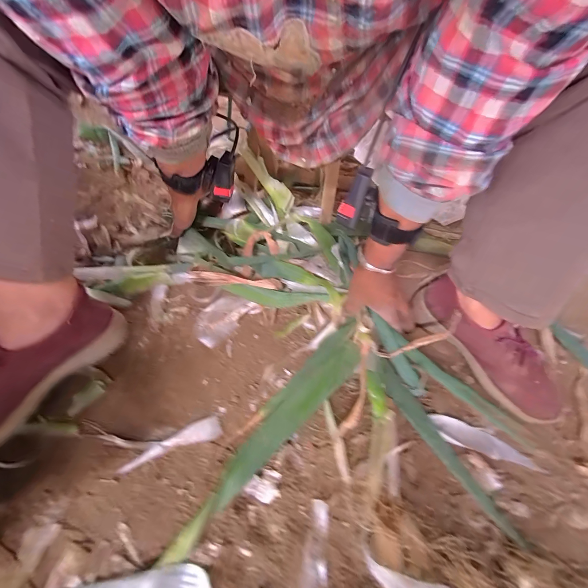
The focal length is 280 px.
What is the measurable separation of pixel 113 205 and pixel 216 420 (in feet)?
1.596

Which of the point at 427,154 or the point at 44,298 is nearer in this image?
the point at 427,154

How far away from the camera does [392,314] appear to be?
14.98 inches

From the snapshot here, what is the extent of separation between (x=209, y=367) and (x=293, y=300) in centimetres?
15.9

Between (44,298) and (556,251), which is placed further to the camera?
(44,298)

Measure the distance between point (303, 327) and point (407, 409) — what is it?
0.590 feet

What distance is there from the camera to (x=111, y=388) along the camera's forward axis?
38.2cm

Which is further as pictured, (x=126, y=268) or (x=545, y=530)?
(x=126, y=268)

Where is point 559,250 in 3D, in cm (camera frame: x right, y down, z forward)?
(25.6, -4.2, 26.6)

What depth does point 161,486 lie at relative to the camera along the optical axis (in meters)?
0.324

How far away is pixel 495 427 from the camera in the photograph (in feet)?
1.174

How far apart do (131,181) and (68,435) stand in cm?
49.0

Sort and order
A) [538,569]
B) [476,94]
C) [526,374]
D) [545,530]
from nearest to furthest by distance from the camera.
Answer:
[476,94], [538,569], [545,530], [526,374]

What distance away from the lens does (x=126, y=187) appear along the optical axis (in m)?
0.591

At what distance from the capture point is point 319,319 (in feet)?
1.380

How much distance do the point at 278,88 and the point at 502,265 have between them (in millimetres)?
320

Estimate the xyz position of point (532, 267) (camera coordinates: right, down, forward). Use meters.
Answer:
(0.250, -0.028, 0.289)

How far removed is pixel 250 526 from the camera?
0.993ft

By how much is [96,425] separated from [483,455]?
48.9 cm

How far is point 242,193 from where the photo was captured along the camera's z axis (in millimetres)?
484

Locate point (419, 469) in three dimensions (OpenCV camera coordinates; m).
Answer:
(0.149, 0.210, 0.328)

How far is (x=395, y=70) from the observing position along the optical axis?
27.0cm

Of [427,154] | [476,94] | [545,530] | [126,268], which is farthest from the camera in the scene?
[126,268]
